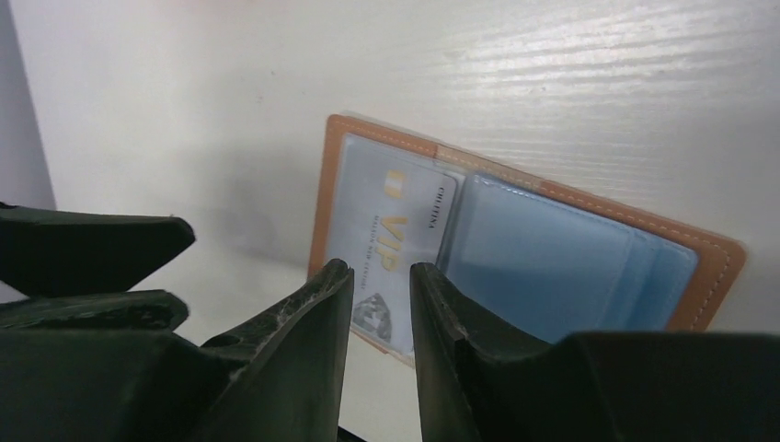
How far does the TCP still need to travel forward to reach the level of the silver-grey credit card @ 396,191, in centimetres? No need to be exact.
4
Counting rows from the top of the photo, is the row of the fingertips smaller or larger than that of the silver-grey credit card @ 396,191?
larger
